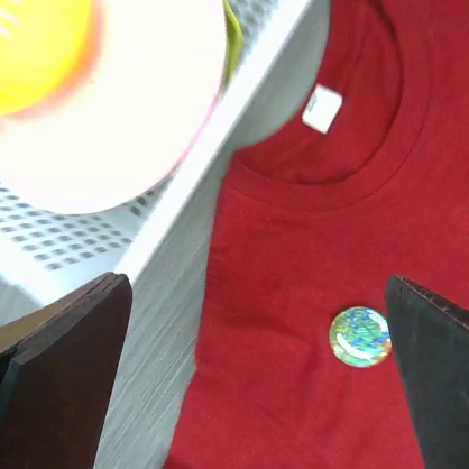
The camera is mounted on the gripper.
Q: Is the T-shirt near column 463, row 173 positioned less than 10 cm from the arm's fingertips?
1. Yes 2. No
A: 2.
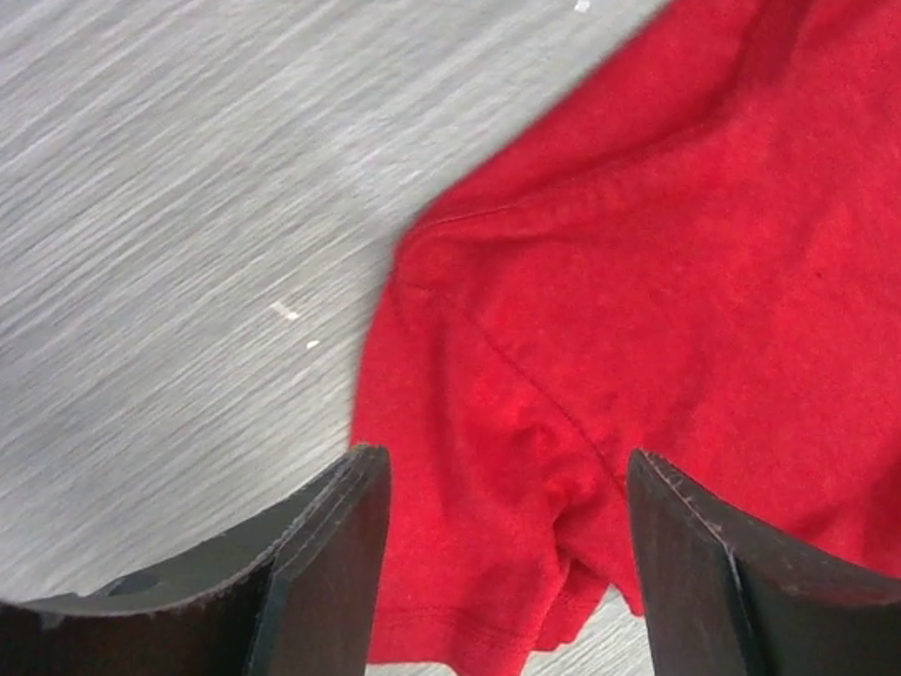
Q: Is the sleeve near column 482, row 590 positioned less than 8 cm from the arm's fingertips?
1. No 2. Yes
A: 1.
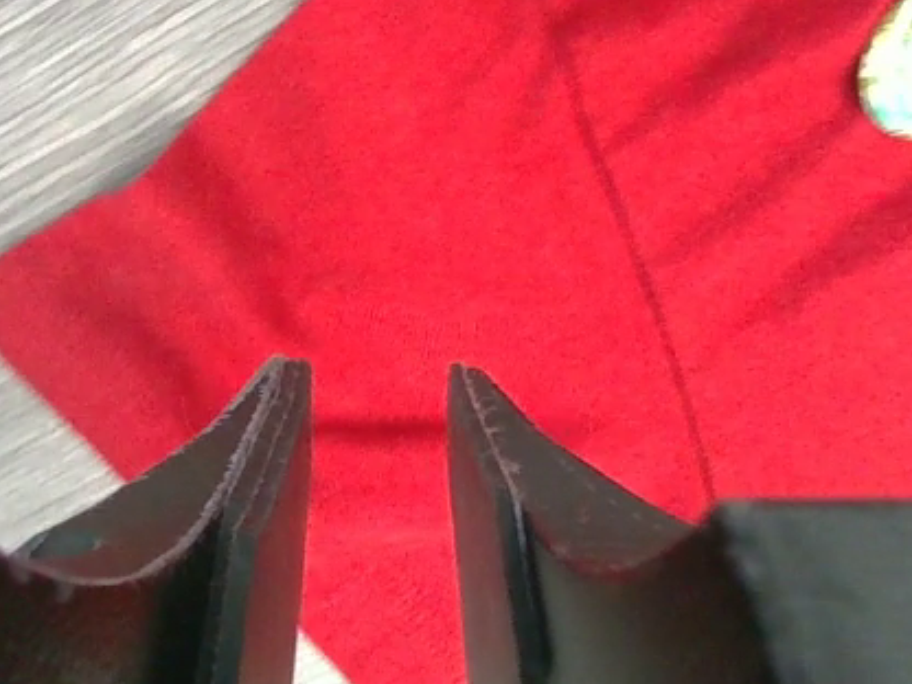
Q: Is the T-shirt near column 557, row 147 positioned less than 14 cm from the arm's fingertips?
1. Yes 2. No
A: 1.
